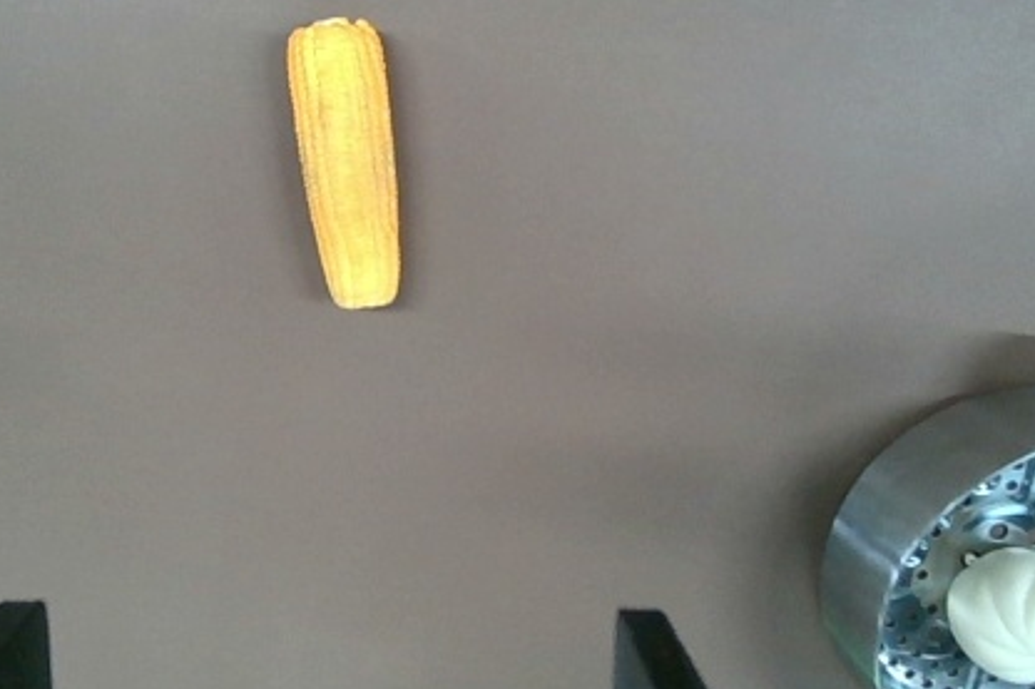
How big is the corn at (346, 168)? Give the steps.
True size ≈ 15.4 cm
Edge pixels: (332, 21), (360, 306)
Size in pixels = √((360 - 332)² + (306 - 21)²) = 286 px
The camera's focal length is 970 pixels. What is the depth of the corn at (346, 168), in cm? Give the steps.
Distance from the camera = focal length × true size / size in pixels = 970 × 15.4 / 286 = 52.2 cm
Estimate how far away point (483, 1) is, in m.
0.523
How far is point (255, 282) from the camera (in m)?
0.561
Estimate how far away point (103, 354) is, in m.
0.572
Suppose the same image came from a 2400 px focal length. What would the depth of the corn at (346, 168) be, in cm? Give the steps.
Distance from the camera = focal length × true size / size in pixels = 2400 × 15.4 / 286 = 129.2 cm
